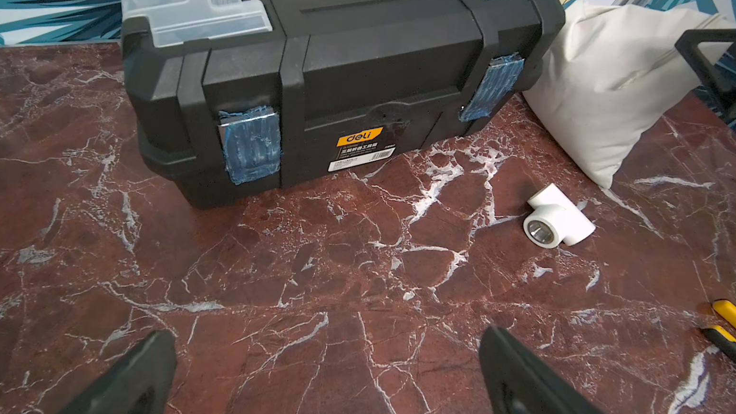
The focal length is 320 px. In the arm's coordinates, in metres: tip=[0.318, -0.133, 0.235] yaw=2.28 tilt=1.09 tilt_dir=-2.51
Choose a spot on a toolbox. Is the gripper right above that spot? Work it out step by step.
Toolbox: pixel (318, 46)
Spot straight below the gripper: (288, 380)
Gap right in the image ≈ 0.002 m
Gap up in the image ≈ 0.188 m
Image right, in the arm's axes = (cos(yaw), sin(yaw)) = (cos(2.28), sin(2.28)) = (-0.651, 0.759)
Image up, in the arm's axes = (-sin(yaw), cos(yaw)) = (-0.759, -0.651)
Move = gap right · image right + gap up · image up = 0.002 · (-0.651, 0.759) + 0.188 · (-0.759, -0.651) = (-0.144, -0.121) m
Goal = tip + move = (0.318, -0.133) + (-0.144, -0.121) = (0.174, -0.254) m
Distance to move = √((-0.144)² + (-0.121)²) = 0.188 m
Lined up (within 0.02 m)? 0.188 ≥ 0.02, so no
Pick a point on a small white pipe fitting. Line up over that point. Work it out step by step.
Small white pipe fitting: pixel (557, 223)
Spot straight below the gripper: (288, 380)
Gap right in the image ≈ 0.280 m
Gap up in the image ≈ 0.133 m
Image right, in the arm's axes = (cos(yaw), sin(yaw)) = (cos(2.28), sin(2.28)) = (-0.651, 0.759)
Image up, in the arm's axes = (-sin(yaw), cos(yaw)) = (-0.759, -0.651)
Move = gap right · image right + gap up · image up = 0.280 · (-0.651, 0.759) + 0.133 · (-0.759, -0.651) = (-0.283, 0.126) m
Goal = tip + move = (0.318, -0.133) + (-0.283, 0.126) = (0.035, -0.007) m
Distance to move = √((-0.283)² + 0.126²) = 0.310 m
Lined up before moving (within 0.02 m)? 0.310 ≥ 0.02, so no
